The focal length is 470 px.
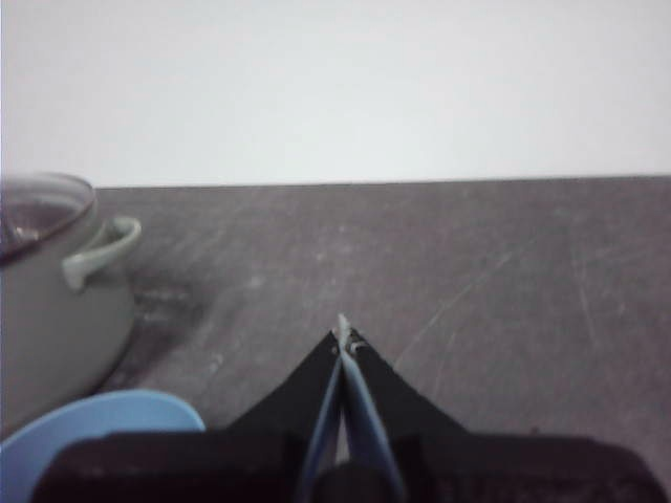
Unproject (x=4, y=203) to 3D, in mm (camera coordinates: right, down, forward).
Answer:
(-301, -41, 421)

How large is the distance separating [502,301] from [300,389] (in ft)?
1.297

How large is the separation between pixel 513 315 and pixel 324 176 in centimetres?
45.8

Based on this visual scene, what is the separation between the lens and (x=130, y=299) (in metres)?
0.398

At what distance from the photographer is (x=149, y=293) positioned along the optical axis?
1.659ft

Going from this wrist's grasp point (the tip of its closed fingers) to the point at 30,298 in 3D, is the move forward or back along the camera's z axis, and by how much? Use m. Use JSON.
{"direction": "forward", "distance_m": 0.160}

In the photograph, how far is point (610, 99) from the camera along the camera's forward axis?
69.5 cm

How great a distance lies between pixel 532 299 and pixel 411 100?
403 millimetres

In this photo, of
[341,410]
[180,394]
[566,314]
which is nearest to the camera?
[341,410]

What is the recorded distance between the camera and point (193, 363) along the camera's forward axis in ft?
1.309

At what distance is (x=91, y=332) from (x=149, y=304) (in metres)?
0.150

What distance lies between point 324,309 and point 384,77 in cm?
42.3

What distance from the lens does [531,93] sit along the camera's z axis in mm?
706

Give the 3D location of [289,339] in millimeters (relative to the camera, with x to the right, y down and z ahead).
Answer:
(-48, 80, 422)

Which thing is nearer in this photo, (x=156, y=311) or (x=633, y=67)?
(x=156, y=311)

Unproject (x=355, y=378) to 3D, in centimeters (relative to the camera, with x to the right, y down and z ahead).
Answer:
(0.3, 2.8, 10.2)

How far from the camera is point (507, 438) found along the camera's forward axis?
0.191 feet

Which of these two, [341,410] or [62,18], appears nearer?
[341,410]

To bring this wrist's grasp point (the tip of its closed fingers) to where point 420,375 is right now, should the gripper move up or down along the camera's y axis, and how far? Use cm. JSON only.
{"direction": "down", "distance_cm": 7.2}

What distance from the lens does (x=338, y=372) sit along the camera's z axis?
11.1cm

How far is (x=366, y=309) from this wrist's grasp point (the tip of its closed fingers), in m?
0.325

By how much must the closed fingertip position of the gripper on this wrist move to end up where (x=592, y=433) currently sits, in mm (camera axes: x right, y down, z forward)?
(163, 94, 176)

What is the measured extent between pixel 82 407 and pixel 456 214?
502 mm

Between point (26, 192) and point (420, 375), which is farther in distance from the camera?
point (26, 192)

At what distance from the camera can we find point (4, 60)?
77.4 centimetres

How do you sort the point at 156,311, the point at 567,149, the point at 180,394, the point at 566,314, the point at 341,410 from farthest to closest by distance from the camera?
the point at 567,149, the point at 156,311, the point at 566,314, the point at 180,394, the point at 341,410

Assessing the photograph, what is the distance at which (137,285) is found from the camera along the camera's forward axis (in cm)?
52.3
